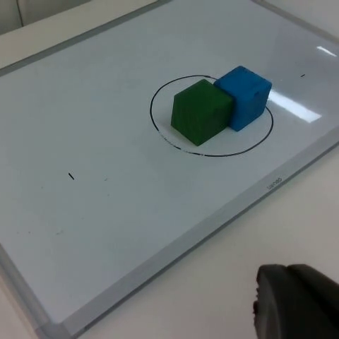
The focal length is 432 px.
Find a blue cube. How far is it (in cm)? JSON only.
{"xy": [245, 95], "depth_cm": 51.0}
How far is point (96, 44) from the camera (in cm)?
68.0
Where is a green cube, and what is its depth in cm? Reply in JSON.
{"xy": [201, 112], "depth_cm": 49.7}
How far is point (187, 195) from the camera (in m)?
0.478
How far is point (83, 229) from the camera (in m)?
0.455
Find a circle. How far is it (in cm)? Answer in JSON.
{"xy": [219, 154], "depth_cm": 51.7}
